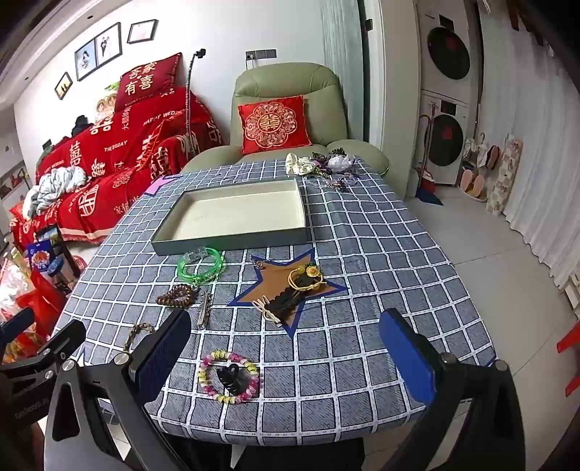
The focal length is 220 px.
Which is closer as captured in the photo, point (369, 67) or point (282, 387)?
point (282, 387)

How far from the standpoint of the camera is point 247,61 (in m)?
1.38

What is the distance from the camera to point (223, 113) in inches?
64.83

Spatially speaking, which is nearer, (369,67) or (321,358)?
(321,358)

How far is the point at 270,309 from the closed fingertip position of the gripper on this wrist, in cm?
15.9

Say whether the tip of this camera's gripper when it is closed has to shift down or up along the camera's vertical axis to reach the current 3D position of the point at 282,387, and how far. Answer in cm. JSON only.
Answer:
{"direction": "down", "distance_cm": 11.6}

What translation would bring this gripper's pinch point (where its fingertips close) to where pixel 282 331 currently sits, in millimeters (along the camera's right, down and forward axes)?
(-3, 67, 133)

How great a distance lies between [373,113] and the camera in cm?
119.2

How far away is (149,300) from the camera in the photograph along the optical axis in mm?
306

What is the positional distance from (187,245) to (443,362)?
1.288 feet

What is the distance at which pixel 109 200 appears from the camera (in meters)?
1.12

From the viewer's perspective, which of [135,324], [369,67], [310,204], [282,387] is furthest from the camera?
[369,67]

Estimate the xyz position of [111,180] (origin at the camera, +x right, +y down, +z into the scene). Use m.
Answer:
(-1.204, -0.471, 1.162)

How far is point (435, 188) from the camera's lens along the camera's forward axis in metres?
1.75

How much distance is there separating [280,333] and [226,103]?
1971mm

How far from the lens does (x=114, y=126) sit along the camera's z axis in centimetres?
133.5

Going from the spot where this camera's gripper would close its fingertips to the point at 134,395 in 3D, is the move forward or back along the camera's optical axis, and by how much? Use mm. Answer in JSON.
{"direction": "back", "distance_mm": 83}

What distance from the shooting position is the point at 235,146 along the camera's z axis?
4.121ft

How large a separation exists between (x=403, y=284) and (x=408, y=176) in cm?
144.3

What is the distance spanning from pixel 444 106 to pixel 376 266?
6.148 ft

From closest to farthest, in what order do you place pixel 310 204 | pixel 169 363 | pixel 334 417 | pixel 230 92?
pixel 169 363 < pixel 334 417 < pixel 310 204 < pixel 230 92

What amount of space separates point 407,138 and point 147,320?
1.60 meters

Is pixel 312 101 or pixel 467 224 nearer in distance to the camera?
pixel 312 101

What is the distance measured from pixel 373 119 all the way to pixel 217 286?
1442 millimetres

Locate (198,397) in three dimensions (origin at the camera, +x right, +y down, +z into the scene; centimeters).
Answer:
(-9.6, 16.9, 19.6)

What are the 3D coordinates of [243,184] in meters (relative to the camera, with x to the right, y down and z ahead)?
(-0.098, -0.153, 0.524)

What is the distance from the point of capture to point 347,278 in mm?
317
